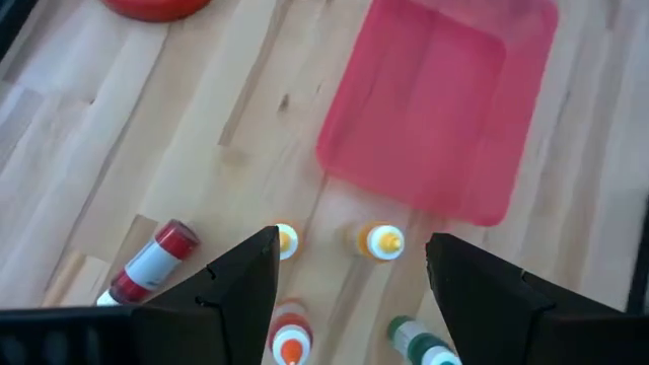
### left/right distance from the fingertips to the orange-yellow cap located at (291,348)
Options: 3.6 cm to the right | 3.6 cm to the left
3.6 cm to the left

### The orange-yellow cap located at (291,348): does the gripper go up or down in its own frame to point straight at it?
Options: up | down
down

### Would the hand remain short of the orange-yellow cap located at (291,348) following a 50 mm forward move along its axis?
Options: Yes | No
Yes

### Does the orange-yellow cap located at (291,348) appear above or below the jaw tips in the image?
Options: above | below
below

